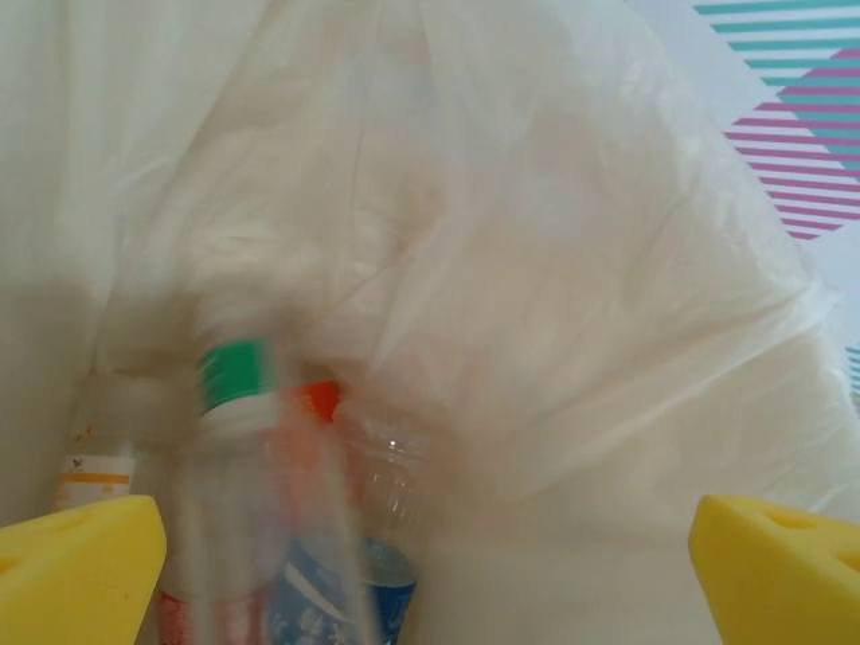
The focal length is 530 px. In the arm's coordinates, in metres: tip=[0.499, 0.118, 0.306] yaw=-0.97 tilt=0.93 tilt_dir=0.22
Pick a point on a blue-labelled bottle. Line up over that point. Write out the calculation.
Blue-labelled bottle: at (337, 598)
Spot straight below the gripper: (241, 534)
Error right in the image ≈ 0.038 m
Error up in the image ≈ -0.027 m
Image right, in the arm's axes = (cos(yaw), sin(yaw)) = (cos(-0.97), sin(-0.97)) = (0.565, -0.825)
Image up, in the arm's axes = (-sin(yaw), cos(yaw)) = (0.825, 0.565)
Move = error right × image right + error up × image up = 0.038 × (0.565, -0.825) + (-0.027) × (0.825, 0.565) = (-0.001, -0.047) m
Goal = tip + move = (0.499, 0.118) + (-0.001, -0.047) = (0.498, 0.071) m
Length of the move = √((-0.001)² + (-0.047)²) = 0.047 m
Lined up to begin with (within 0.02 m)? 0.047 ≥ 0.02, so no
